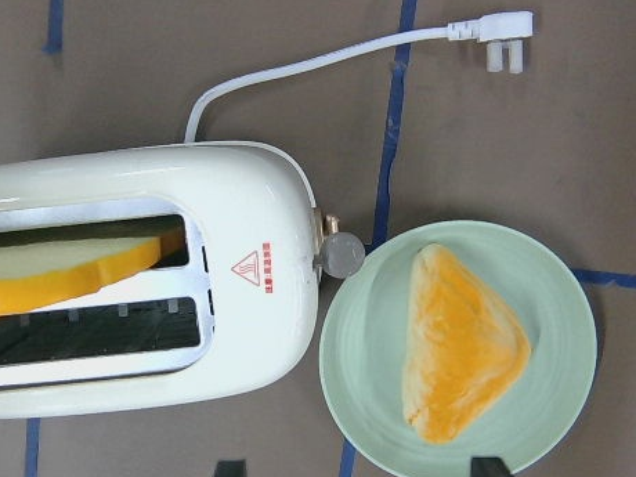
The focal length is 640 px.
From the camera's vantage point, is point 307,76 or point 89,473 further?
point 89,473

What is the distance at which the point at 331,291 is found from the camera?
0.475 m

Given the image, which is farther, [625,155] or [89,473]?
[89,473]

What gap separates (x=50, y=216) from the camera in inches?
12.31

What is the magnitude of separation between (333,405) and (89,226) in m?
0.231

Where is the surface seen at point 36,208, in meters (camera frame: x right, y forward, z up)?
(-0.136, 0.311, 0.015)

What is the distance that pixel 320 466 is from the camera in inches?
19.64

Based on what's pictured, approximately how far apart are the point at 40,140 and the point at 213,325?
23.4 centimetres

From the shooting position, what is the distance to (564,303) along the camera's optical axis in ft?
1.529

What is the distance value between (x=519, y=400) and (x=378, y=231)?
0.168 meters

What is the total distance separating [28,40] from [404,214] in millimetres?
294

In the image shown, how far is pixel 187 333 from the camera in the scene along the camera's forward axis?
1.135ft

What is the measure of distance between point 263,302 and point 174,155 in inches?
3.28

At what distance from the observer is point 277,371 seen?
1.064ft

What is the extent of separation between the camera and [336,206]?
1.544 feet

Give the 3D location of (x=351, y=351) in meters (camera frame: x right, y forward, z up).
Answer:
(0.025, 0.478, -0.085)

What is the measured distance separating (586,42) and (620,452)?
0.311m

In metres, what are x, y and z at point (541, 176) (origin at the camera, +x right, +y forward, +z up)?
(0.161, 0.469, 0.045)

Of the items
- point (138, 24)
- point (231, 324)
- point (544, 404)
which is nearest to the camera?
point (231, 324)

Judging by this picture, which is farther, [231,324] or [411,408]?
[411,408]

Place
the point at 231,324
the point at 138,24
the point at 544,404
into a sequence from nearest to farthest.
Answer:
the point at 231,324 < the point at 138,24 < the point at 544,404

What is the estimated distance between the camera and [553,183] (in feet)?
1.539

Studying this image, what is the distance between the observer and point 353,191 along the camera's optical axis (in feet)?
1.539
